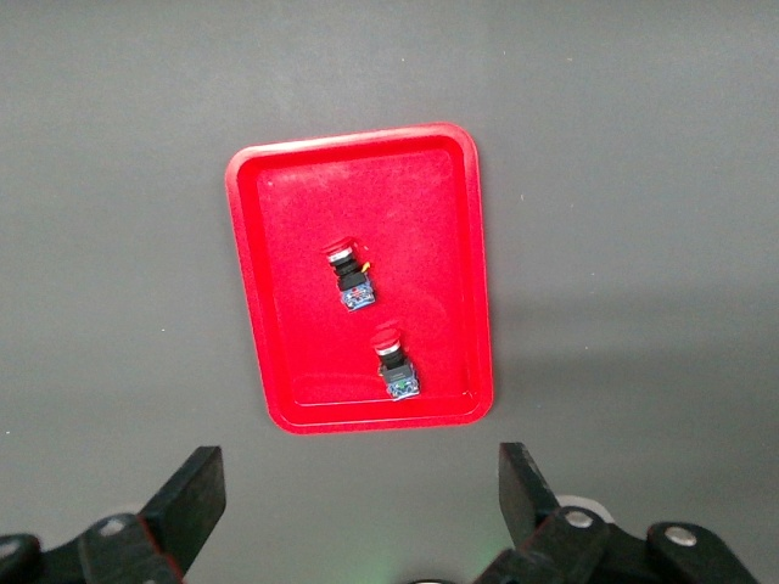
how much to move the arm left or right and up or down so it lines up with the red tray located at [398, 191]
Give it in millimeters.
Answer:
15 millimetres to the right / 145 millimetres up
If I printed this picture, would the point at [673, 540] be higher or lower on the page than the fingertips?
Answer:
lower
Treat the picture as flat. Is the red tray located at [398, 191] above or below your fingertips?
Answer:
above
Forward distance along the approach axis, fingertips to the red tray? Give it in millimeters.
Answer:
361 millimetres
